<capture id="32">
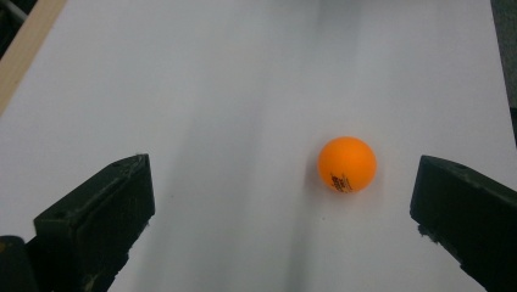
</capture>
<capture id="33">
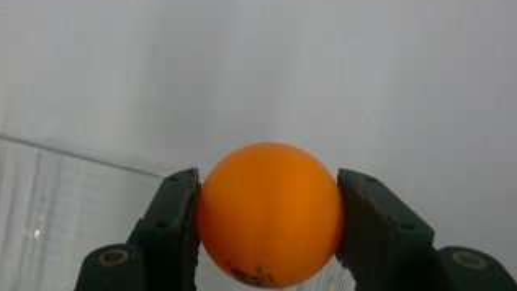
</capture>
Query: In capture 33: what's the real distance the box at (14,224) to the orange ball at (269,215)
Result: 12.7in
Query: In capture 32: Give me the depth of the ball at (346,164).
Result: 6.9in, roughly.
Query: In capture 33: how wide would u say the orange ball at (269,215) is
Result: Just about 1.4in.
